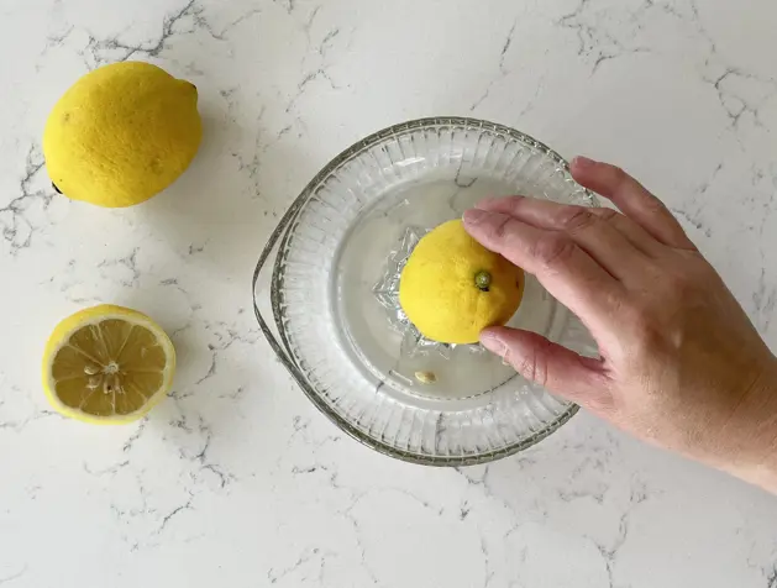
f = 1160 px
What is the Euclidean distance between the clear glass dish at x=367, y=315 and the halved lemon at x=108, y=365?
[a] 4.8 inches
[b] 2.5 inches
[a]
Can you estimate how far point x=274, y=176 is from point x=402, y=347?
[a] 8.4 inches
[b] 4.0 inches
[b]
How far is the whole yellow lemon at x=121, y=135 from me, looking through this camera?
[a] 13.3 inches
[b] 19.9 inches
[b]
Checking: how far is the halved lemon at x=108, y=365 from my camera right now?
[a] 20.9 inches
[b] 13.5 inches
[a]
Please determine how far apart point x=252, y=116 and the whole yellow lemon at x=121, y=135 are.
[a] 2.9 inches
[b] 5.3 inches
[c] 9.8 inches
[a]
